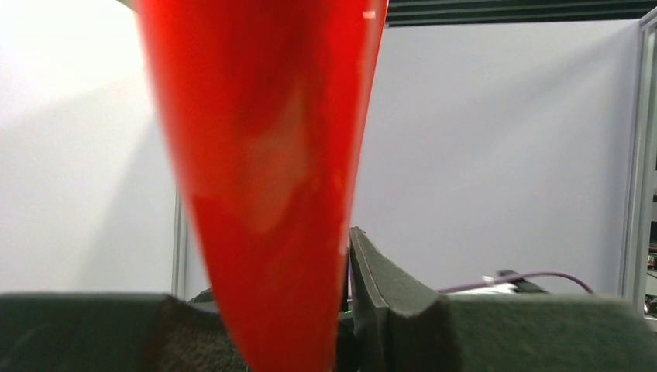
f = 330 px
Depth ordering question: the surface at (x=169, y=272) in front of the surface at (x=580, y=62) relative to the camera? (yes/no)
No.
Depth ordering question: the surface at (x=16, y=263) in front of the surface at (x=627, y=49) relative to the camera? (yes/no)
Yes.
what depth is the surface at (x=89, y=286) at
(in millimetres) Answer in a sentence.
From the look of it, the surface at (x=89, y=286) is 661 millimetres from the camera.
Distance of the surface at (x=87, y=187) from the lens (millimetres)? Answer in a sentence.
Seen from the camera, the surface at (x=87, y=187) lies at a depth of 636 millimetres.
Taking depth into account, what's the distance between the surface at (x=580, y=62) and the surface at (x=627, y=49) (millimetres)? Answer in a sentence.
The segment joining the surface at (x=580, y=62) and the surface at (x=627, y=49) has a length of 80 millimetres.
